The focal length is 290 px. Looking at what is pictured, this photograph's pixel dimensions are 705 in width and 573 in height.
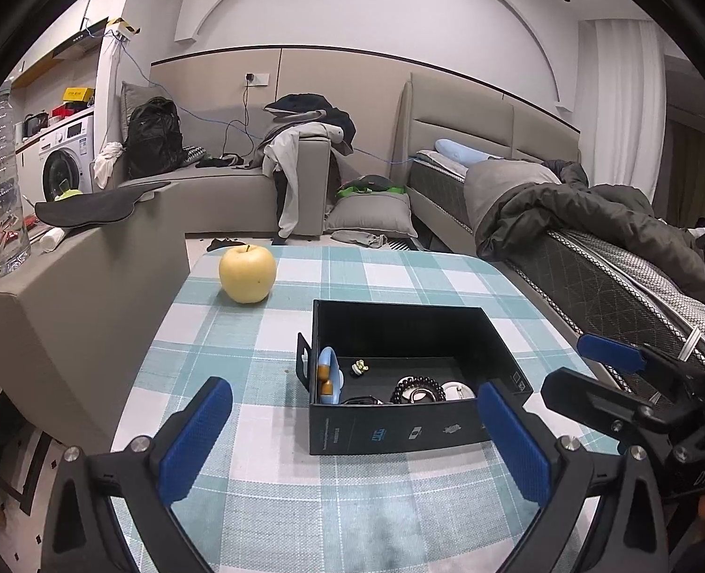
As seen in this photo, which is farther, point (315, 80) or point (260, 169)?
point (315, 80)

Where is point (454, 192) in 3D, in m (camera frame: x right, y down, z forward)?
(0.468, -0.436, 1.224)

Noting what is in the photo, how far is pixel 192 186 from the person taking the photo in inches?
45.88

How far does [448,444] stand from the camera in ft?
0.693

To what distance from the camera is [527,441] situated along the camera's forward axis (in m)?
0.064

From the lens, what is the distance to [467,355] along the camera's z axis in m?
0.291

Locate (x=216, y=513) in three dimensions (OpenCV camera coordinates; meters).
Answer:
(-0.098, 0.161, 0.141)

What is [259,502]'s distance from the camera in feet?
0.518

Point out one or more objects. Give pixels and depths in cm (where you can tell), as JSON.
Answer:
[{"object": "black bead bracelet", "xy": [417, 389]}, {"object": "table", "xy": [307, 508], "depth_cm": 16.1}, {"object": "open black box", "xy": [391, 432], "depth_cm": 18.8}, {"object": "yellow apple", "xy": [247, 274], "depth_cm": 32.6}, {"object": "small yellow-green charm", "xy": [361, 368], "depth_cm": 27.9}, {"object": "light blue bangle", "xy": [328, 376]}]

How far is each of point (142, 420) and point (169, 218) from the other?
325mm

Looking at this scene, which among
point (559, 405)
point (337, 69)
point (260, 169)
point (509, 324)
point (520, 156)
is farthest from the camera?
point (520, 156)

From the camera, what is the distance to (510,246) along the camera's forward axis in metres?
0.776

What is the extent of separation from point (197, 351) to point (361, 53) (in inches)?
80.54

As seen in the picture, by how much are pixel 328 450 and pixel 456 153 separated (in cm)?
169.6

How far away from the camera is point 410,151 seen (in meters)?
1.723

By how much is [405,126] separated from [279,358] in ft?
6.020

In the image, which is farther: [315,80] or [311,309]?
[315,80]

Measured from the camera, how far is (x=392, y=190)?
65.72 inches
